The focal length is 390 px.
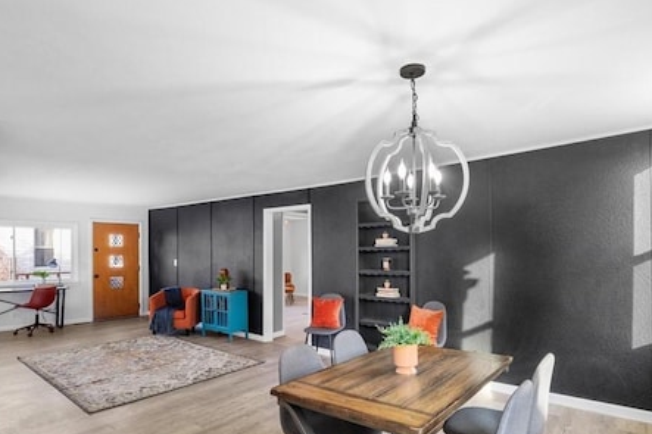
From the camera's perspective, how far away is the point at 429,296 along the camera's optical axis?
4413 mm

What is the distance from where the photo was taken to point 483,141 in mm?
3671

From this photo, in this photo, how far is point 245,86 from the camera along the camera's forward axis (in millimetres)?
2435

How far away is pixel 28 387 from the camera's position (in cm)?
393

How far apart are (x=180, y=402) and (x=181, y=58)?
302 cm

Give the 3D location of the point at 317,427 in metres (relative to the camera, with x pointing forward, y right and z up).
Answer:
(2.08, -0.05, -1.17)

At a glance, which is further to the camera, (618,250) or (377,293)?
(377,293)

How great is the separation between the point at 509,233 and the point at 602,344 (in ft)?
4.10

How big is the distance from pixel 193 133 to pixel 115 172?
211cm

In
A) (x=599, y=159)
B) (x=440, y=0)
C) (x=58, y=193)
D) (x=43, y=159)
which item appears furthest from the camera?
(x=58, y=193)

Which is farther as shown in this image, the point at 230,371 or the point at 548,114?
the point at 230,371

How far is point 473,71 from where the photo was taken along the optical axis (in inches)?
88.9

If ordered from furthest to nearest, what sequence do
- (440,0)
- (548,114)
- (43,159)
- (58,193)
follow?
(58,193)
(43,159)
(548,114)
(440,0)

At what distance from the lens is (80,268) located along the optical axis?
766 cm

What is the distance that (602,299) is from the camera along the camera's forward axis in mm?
3403

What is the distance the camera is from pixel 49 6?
5.46 feet

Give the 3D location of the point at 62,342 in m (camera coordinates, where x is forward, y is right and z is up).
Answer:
(5.93, -4.07, -1.95)

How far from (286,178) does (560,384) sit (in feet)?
12.5

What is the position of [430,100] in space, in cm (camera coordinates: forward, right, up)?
(268, 69, 75)

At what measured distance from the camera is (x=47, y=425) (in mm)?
3067

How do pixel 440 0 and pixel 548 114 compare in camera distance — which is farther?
pixel 548 114

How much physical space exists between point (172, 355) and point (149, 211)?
4.31 metres

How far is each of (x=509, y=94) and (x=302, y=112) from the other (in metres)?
1.36
